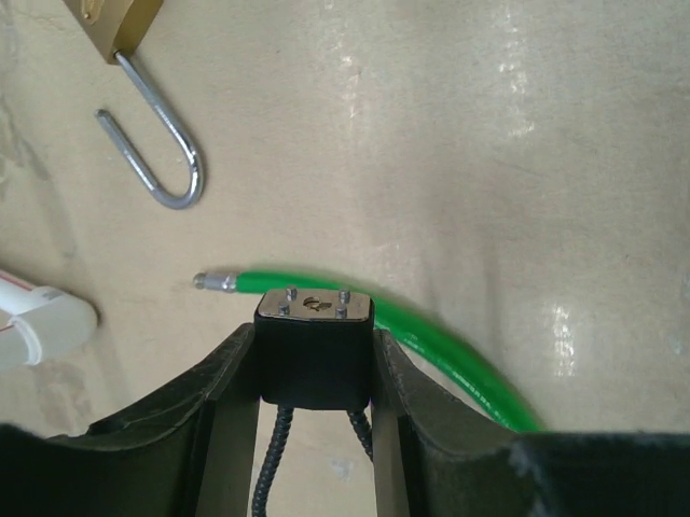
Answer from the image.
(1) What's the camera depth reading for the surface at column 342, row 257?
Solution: ~9 in
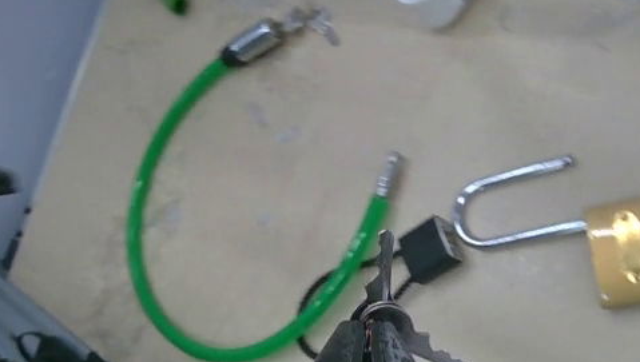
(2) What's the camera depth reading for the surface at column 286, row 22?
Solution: ~20 in
